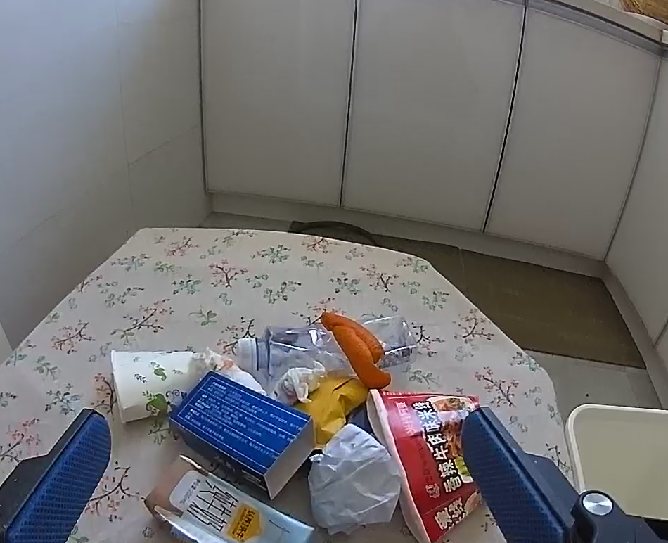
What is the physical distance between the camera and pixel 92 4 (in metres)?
0.558

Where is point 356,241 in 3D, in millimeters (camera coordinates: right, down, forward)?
(63, -81, 1182)

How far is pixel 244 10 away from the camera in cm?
91.7

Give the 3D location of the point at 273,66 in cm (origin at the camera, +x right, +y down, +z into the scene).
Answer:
(-13.8, -51.1, 98.9)

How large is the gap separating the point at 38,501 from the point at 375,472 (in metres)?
0.242

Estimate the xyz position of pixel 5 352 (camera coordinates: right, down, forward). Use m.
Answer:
(-0.388, 0.093, 0.402)

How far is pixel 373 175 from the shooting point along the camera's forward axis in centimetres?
110.7

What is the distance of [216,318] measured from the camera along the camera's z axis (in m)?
0.473

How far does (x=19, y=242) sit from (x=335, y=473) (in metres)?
0.571

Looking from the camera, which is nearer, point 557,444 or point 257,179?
point 557,444

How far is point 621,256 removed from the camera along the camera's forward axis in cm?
100.5

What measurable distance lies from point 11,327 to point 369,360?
21.40 inches

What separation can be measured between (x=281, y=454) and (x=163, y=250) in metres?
0.406

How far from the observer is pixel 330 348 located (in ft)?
1.357

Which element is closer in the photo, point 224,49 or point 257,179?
point 224,49

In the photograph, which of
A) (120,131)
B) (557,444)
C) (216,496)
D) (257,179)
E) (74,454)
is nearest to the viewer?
(74,454)

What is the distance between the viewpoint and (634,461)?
43.0 cm

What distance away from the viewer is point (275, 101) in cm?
103.6

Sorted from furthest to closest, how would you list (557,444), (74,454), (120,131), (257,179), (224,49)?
(257,179)
(224,49)
(120,131)
(557,444)
(74,454)

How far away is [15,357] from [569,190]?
1.214 meters

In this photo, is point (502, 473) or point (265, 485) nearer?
point (502, 473)

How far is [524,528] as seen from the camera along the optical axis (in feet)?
0.244

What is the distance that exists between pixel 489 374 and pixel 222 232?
41.9 cm
